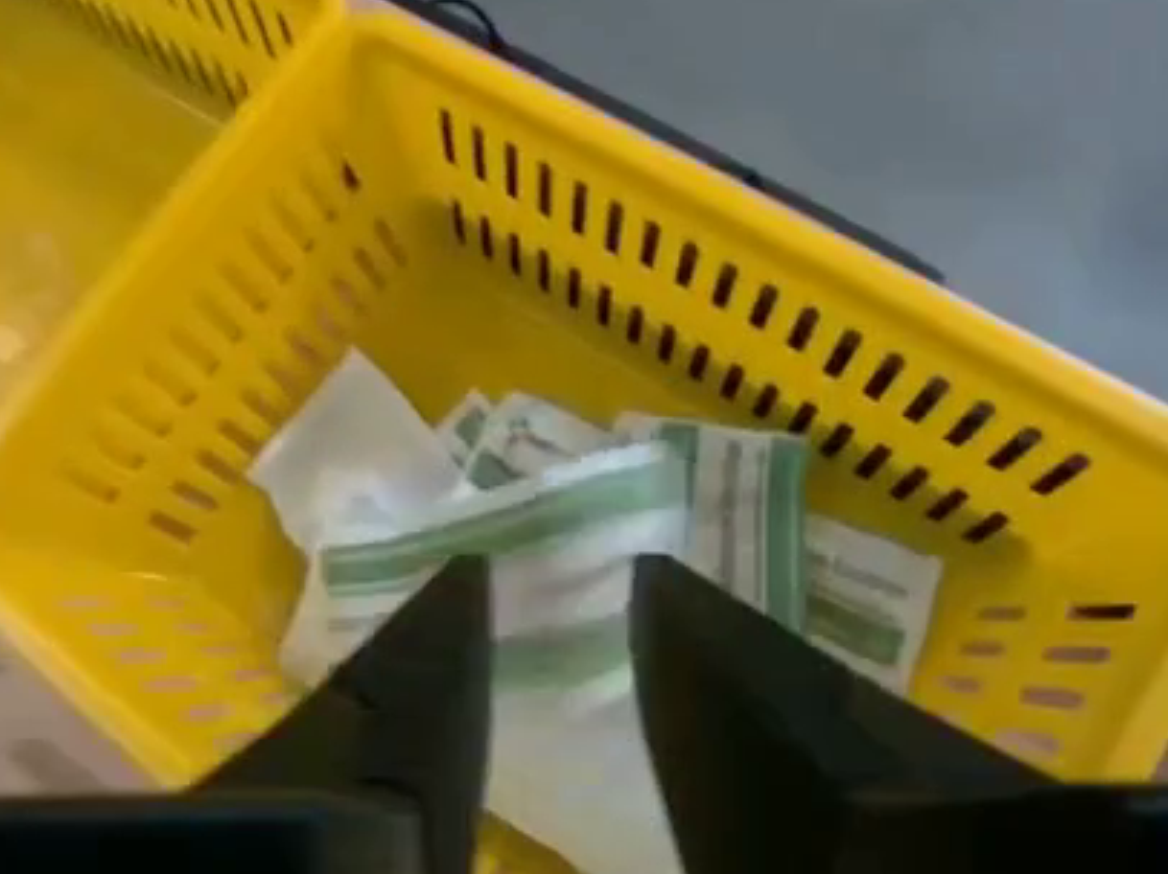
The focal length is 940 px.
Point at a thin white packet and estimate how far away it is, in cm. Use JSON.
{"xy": [873, 576], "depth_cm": 16.4}
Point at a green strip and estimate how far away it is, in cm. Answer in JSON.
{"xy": [628, 490], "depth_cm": 17.1}
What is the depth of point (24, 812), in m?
0.04
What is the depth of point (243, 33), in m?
0.18
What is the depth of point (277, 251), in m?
0.16
